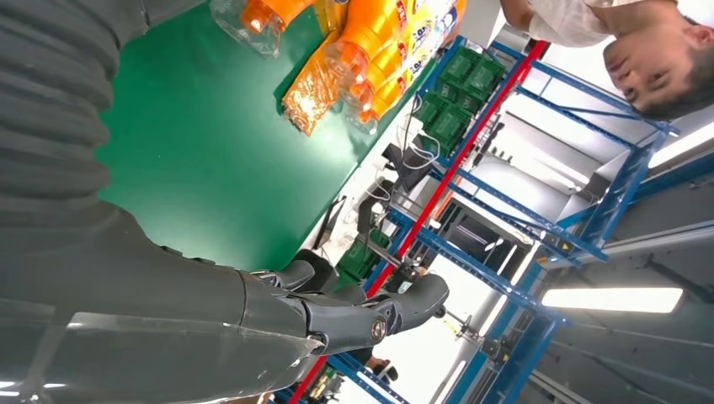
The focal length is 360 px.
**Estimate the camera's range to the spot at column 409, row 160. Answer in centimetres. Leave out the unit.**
94.1

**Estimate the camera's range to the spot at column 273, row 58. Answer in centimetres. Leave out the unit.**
40.3

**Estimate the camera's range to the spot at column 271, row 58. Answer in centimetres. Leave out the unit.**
39.9

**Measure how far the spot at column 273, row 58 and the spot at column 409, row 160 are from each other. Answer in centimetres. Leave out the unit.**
58.8

